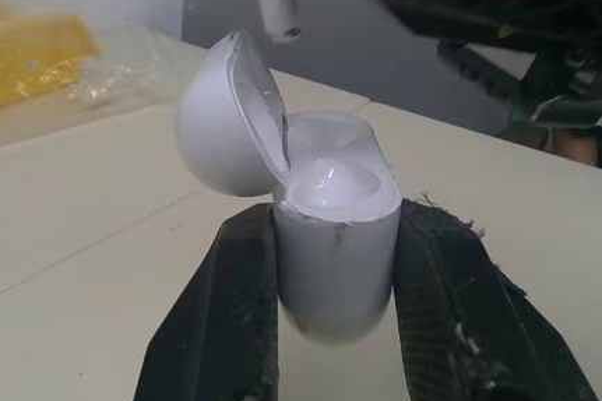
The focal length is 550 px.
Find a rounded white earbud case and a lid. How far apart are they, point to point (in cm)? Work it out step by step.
Rounded white earbud case: pixel (321, 164), depth ~ 8.5 cm
Lid: pixel (231, 115), depth ~ 8.0 cm
Difference across the image ~ 1.5 cm
Depth difference = 8.5 - 8.0 = 0.5 cm
Total distance = sqrt(difference across the image**2 + depth difference**2) = sqrt(1.5**2 + 0.5**2) = 1.6 cm
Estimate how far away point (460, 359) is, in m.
0.061
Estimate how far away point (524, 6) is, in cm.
9.2
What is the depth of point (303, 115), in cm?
10.1
